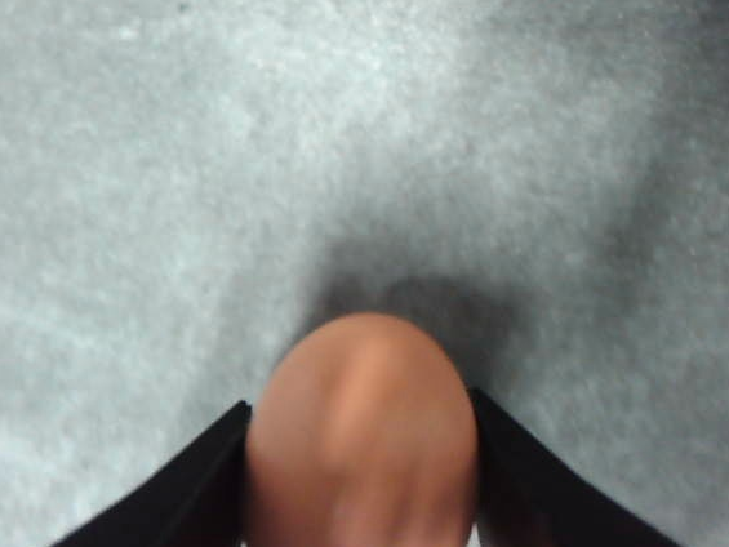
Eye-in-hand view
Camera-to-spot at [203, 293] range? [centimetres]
~13.4 cm
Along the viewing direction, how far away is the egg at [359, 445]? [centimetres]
~8.6 cm
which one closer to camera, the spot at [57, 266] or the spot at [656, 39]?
the spot at [656, 39]
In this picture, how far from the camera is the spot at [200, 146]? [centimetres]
~13.3 cm
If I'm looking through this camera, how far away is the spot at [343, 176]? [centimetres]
~12.8 cm
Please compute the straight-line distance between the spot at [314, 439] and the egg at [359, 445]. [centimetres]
~0.7 cm
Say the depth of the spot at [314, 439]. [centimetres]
~8.8 cm
